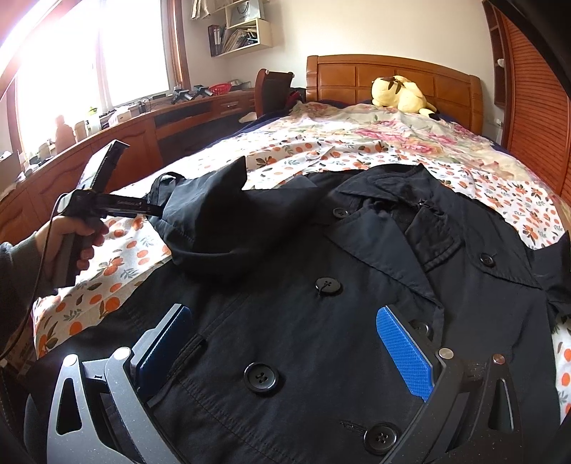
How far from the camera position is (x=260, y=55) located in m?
1.453

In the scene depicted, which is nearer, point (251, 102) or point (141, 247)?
point (141, 247)

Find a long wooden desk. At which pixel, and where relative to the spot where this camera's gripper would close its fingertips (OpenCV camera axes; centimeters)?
[143, 136], offset (-74.2, -58.8, 74.0)

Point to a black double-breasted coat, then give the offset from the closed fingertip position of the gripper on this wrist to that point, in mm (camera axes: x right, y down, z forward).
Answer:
[321, 286], offset (33, 6, 79)

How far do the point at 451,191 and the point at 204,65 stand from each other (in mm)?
2059

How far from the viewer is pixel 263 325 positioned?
6.90 inches

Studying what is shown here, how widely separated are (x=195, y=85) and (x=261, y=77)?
0.897 metres

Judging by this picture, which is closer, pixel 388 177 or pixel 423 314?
pixel 423 314

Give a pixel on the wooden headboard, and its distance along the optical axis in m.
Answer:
(380, 66), 1.106 m

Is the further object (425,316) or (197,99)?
(197,99)

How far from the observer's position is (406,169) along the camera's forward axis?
1.306 feet

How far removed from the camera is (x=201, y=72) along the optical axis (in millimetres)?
1369

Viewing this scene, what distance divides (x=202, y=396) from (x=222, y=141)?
923mm

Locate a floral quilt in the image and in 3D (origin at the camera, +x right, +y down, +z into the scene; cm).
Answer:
(375, 132), at (38.4, -47.2, 81.0)

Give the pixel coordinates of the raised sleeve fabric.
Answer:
(221, 218)

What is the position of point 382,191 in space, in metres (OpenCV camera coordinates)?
(0.162, -0.085, 0.337)

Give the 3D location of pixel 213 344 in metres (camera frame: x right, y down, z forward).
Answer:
(-0.059, 0.083, 0.158)

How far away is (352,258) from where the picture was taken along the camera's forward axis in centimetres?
23.5

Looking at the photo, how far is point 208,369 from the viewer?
13.9cm

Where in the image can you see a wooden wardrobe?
[535, 107]

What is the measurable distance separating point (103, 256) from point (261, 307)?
11.97 inches

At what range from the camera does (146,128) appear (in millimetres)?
872

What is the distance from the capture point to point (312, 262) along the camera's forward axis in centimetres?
23.5
